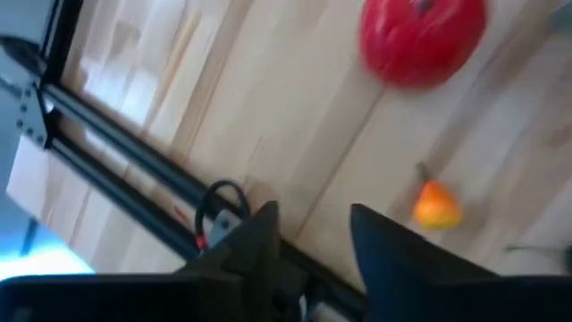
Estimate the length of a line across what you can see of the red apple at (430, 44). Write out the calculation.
Physical size ≈ 7.0 cm
Edge pixels: (359, 44), (476, 44)
Apparent size = 476 - 359 = 117 px
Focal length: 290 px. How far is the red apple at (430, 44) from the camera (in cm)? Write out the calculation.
Depth = focal length · physical size / apparent size = 290 · 7.0 / 117 = 17.4 cm
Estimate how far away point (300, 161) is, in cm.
26.8
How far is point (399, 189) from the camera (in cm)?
24.2
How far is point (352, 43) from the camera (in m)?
0.24
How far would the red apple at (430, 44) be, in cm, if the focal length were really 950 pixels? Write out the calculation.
Depth = focal length · physical size / apparent size = 950 · 7.0 / 117 = 56.8 cm
